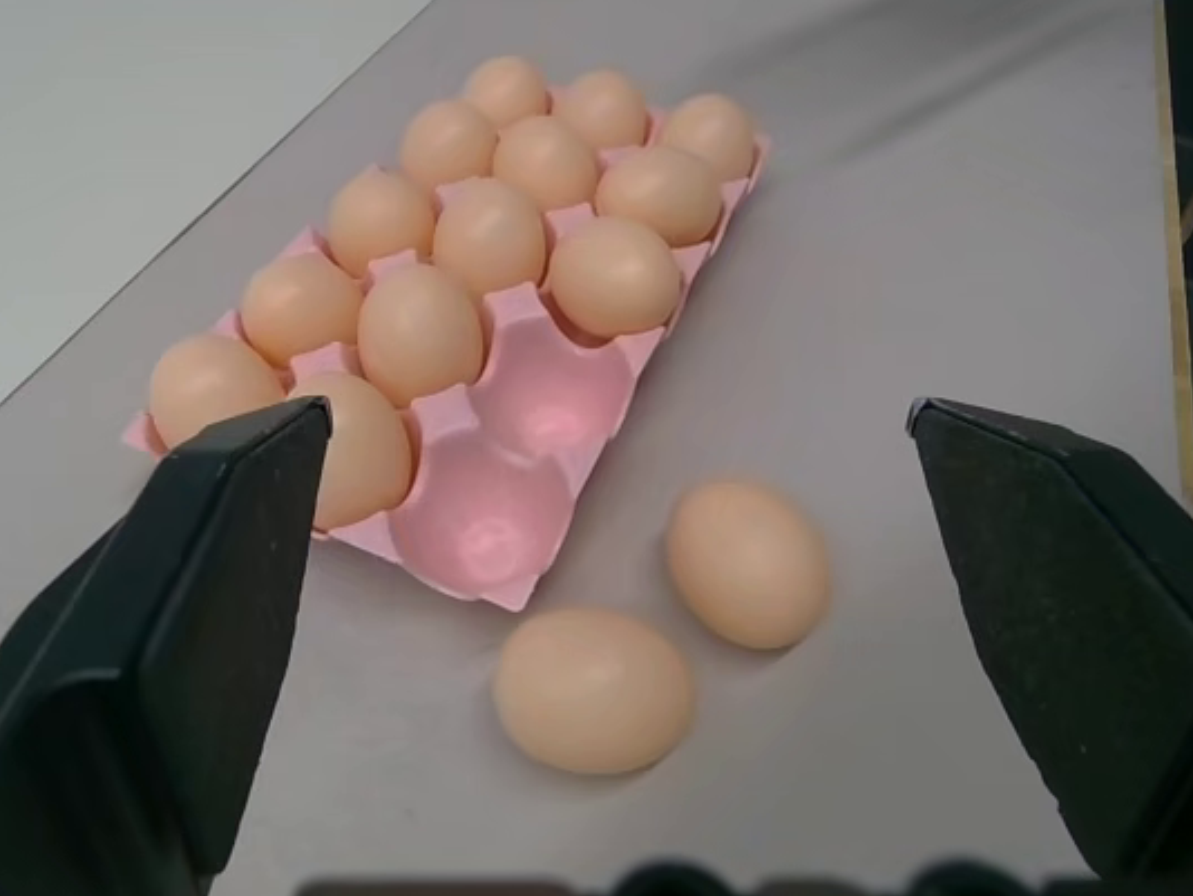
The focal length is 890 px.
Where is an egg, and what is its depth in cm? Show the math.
Location: (595, 693)
Edges: (492, 692), (695, 692)
Size in the image = 695 - 492 = 203 px
Physical size ~ 4.7 cm
Distance = focal length * physical size / size in the image = 890 * 4.7 / 203 = 20.6 cm
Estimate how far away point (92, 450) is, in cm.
28.7
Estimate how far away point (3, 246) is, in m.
0.36
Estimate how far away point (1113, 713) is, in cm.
6.9
